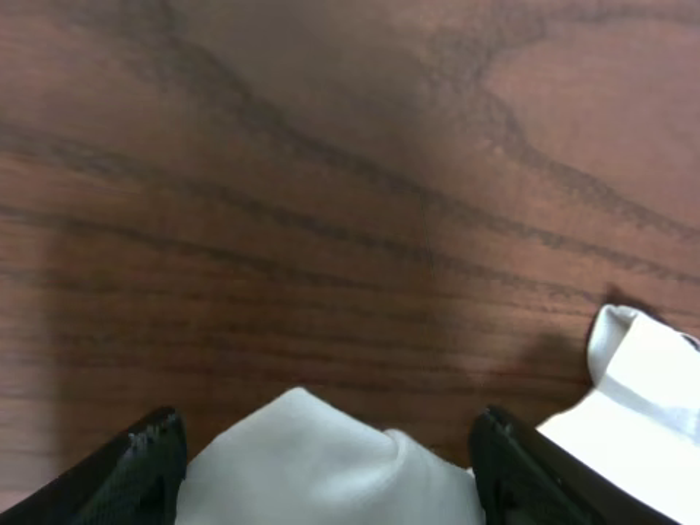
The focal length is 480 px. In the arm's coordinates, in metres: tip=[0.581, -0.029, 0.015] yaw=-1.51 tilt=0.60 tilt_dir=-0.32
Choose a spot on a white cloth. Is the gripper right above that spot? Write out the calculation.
White cloth: at (678, 430)
Where the gripper would land: (310, 415)
Offset right in the image ≈ 0.111 m
Offset up in the image ≈ -0.010 m
Image right, in the arm's axes = (cos(yaw), sin(yaw)) = (cos(-1.51), sin(-1.51)) = (0.061, -0.998)
Image up, in the arm's axes = (-sin(yaw), cos(yaw)) = (0.998, 0.061)
Move = offset right × image right + offset up × image up = 0.111 × (0.061, -0.998) + (-0.010) × (0.998, 0.061) = (-0.003, -0.111) m
New position = tip + move = (0.581, -0.029) + (-0.003, -0.111) = (0.578, -0.140) m
Distance to move = √((-0.003)² + (-0.111)²) = 0.111 m
Lined up (within 0.02 m)? 0.111 ≥ 0.02, so no
